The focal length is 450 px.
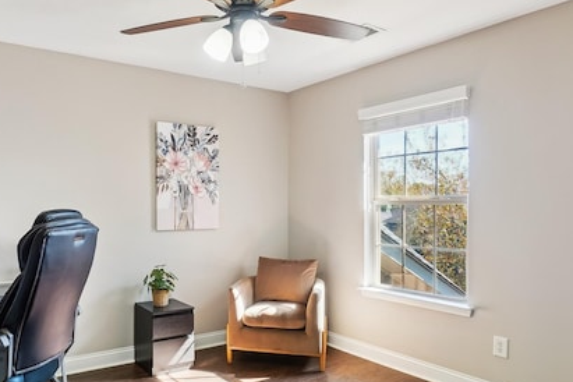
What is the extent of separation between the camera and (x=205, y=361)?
3611mm

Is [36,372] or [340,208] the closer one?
[36,372]

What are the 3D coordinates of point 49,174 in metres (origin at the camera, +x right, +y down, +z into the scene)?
(-1.79, -0.12, 3.16)

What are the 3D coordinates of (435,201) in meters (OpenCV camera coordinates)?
(1.10, 0.08, 3.54)

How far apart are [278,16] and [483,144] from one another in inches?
69.9

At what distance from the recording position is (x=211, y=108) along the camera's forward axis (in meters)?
4.13

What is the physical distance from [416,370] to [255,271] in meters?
1.67

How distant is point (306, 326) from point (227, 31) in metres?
2.29

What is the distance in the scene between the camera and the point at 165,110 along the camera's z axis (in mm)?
3818

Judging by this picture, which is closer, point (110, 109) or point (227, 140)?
point (110, 109)

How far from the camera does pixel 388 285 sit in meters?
3.91

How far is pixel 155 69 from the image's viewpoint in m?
3.76

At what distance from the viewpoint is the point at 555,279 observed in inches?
114

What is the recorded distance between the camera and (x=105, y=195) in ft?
11.3

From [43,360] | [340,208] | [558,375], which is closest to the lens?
[43,360]

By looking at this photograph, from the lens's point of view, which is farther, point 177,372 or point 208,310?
point 208,310

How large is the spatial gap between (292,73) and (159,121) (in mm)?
1255

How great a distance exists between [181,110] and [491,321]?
2.89 m

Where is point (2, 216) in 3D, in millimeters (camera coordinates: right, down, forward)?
(-2034, 182, 2937)

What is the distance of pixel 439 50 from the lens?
11.4 feet

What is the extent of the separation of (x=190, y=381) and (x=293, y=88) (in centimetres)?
293

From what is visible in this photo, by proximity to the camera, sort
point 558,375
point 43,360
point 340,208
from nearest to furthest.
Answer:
point 43,360, point 558,375, point 340,208

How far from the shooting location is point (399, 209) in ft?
12.5
